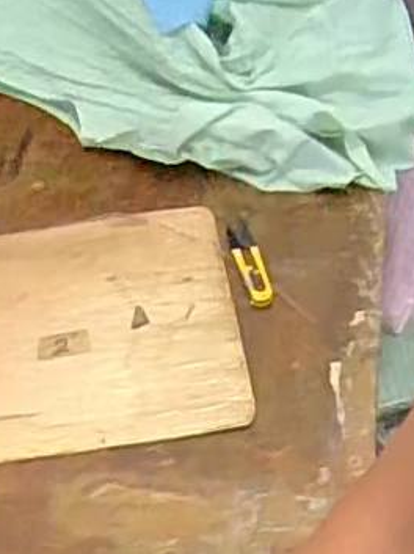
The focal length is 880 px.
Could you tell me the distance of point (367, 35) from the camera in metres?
0.94

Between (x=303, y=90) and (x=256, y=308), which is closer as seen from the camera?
(x=256, y=308)

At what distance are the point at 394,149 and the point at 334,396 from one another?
0.29 metres

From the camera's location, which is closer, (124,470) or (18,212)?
(124,470)

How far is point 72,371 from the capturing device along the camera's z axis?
2.442ft

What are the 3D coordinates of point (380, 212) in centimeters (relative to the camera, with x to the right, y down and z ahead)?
(16.4, -6.0, 83.4)

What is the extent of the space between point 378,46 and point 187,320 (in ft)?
1.27

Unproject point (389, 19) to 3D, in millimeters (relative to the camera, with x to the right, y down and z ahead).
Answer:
(192, -270, 937)

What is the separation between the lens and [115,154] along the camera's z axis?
2.969 ft

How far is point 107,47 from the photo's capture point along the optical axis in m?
0.96

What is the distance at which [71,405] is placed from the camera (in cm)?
71.8

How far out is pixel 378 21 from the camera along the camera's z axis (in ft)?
3.13

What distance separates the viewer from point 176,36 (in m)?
0.93

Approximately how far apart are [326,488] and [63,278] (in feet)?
1.00

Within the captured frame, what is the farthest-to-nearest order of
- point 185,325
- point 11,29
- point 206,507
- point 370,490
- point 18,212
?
1. point 11,29
2. point 18,212
3. point 185,325
4. point 206,507
5. point 370,490

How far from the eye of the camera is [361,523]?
0.39 meters

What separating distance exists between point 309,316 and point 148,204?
20.1 centimetres

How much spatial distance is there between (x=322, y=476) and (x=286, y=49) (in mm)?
462

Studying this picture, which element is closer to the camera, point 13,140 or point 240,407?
point 240,407

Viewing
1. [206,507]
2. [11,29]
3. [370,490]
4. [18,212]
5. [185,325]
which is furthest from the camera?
[11,29]

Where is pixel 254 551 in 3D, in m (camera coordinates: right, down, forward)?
(0.035, 0.203, 0.644)

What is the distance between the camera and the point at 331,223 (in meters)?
0.85

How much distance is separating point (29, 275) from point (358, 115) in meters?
0.38
